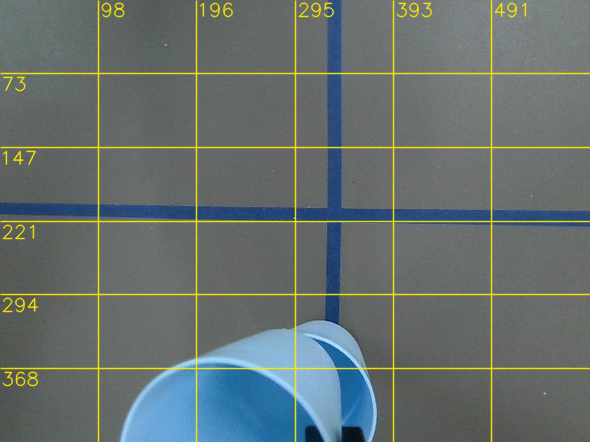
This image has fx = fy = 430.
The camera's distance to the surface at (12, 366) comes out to 34.9 centimeters.
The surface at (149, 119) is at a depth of 32.8 centimeters.
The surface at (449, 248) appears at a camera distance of 28.6 centimeters.
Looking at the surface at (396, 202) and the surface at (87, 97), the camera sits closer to the surface at (396, 202).
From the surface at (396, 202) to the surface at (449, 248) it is 4.6 centimeters.
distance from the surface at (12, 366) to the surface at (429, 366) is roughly 33.0 centimeters
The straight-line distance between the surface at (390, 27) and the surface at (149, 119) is 19.0 centimeters.
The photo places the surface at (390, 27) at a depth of 29.5 centimeters.
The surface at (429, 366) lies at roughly 28.8 centimeters from the camera.
